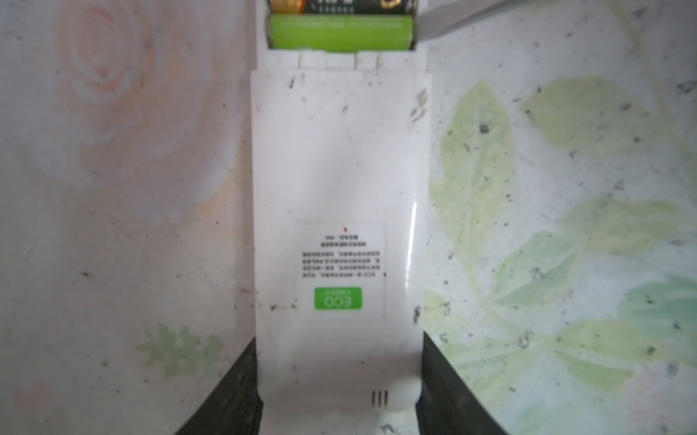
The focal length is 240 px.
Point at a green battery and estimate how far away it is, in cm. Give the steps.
Pixel: (337, 33)
Endpoints: (269, 33), (413, 34)
Apparent span = sqrt((413 - 269)^2 + (34 - 33)^2) = 144 px
Physical span: about 4.7 cm
Depth = focal length * physical span / apparent span = 240 * 4.7 / 144 = 7.8 cm
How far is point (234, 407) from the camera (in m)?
0.070
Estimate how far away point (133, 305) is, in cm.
9.6
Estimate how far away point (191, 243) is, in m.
0.093
